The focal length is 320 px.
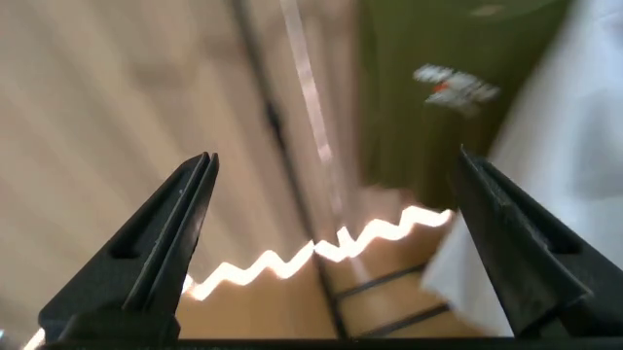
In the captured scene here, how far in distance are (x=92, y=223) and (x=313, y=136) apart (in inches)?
27.14

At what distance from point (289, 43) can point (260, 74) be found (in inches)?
3.79

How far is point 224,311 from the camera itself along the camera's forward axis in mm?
1150

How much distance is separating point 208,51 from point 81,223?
0.643 meters

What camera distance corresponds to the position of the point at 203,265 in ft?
3.722

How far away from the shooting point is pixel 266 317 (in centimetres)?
110.8

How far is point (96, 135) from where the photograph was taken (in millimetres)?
748

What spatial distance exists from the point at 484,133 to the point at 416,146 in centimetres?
13.2

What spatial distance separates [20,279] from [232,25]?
1.057 metres

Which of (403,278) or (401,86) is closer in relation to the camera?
(401,86)

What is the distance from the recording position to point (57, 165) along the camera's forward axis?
0.772 m

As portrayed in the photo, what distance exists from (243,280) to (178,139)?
654mm

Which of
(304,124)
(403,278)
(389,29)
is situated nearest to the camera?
(389,29)

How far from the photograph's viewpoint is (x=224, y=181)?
0.909m

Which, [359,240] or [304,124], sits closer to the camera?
[304,124]

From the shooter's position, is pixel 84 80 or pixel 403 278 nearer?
pixel 84 80

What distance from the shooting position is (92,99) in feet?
2.268

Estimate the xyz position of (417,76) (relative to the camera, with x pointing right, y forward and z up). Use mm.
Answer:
(186, 548, 176)

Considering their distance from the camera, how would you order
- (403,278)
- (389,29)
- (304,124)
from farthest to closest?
(403,278)
(304,124)
(389,29)

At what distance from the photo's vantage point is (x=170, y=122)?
0.764m

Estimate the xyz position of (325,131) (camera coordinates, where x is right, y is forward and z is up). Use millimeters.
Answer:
(41, 843, 121)

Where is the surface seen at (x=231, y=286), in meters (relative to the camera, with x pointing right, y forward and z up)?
(-0.304, 1.214, -0.421)

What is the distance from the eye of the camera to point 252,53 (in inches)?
27.22
